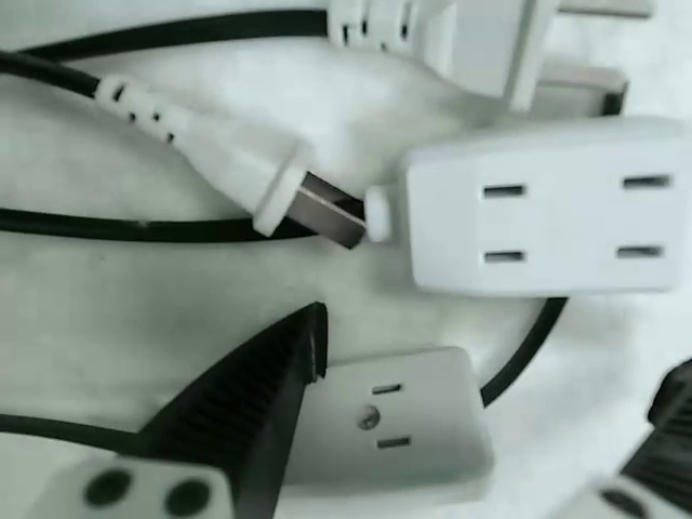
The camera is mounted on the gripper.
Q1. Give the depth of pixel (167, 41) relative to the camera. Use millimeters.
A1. 95

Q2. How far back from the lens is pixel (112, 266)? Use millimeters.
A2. 119

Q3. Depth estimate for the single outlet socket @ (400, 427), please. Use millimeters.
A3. 100

